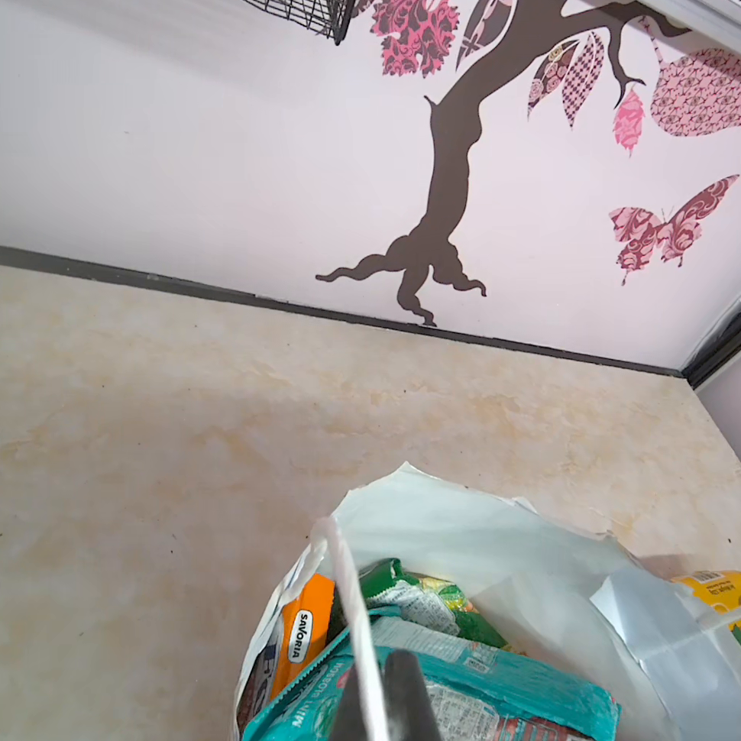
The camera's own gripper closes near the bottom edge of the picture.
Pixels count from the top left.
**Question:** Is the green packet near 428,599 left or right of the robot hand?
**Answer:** right

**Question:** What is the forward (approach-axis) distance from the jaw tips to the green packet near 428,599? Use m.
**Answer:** 0.172

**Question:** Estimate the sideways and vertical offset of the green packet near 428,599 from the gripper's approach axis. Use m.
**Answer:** right 0.034 and down 0.161

